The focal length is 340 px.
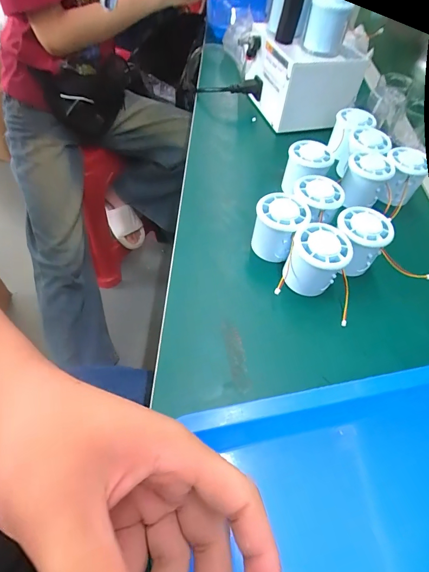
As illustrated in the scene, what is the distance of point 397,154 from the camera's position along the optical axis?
446 mm

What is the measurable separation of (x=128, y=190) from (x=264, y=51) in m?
0.58

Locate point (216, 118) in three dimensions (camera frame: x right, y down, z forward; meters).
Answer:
(0.003, -0.287, 0.577)

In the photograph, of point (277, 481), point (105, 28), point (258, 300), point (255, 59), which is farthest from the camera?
point (105, 28)

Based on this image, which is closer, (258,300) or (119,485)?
(119,485)

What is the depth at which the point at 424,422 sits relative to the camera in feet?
0.89

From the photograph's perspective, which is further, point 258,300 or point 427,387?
point 258,300

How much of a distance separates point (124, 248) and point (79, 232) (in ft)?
1.08

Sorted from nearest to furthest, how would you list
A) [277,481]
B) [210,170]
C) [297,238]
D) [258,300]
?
[277,481]
[297,238]
[258,300]
[210,170]

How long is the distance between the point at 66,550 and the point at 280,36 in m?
0.66

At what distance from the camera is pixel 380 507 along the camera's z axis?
0.26m

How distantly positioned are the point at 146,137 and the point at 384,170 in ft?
2.14

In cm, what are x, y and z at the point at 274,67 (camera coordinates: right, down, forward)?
(9.3, -33.7, 52.1)

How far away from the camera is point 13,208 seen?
153.6 cm

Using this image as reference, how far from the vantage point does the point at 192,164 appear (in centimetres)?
50.1

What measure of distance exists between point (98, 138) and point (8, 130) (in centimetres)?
20.5

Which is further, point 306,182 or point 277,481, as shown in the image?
point 306,182

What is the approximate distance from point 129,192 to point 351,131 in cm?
71.7

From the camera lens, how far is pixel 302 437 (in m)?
0.27

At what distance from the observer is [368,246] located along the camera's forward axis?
0.34 metres

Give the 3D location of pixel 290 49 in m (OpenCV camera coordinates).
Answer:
(0.119, -0.373, 0.532)

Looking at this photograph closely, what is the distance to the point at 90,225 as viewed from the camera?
1.07m

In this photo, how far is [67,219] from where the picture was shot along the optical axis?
0.82 metres
